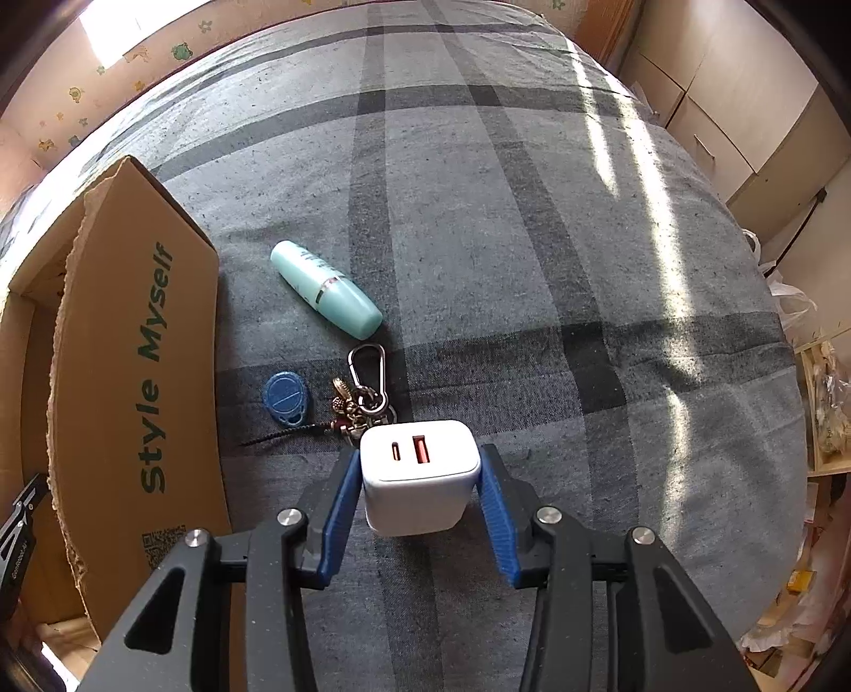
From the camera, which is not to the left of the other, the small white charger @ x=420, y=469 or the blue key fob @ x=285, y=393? the small white charger
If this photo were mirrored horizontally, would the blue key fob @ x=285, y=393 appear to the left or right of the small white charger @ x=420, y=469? right
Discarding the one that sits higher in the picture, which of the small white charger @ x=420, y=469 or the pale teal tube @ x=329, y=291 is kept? the small white charger
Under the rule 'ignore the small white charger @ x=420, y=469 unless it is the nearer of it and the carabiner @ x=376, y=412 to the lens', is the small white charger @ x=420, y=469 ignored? no
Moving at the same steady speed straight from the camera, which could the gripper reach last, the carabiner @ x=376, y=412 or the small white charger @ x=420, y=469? the carabiner
